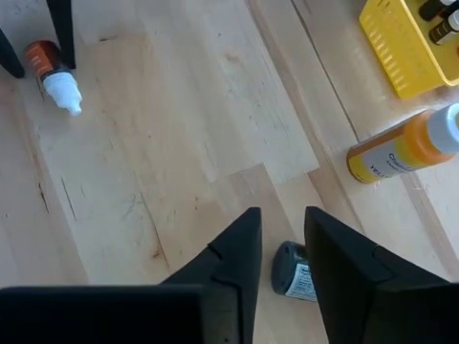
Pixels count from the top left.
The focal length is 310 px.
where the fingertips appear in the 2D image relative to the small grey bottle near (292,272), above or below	above
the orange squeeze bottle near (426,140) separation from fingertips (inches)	5
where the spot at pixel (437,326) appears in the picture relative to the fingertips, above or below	below
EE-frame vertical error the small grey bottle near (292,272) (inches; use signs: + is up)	-3
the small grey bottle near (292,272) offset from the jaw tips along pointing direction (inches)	2
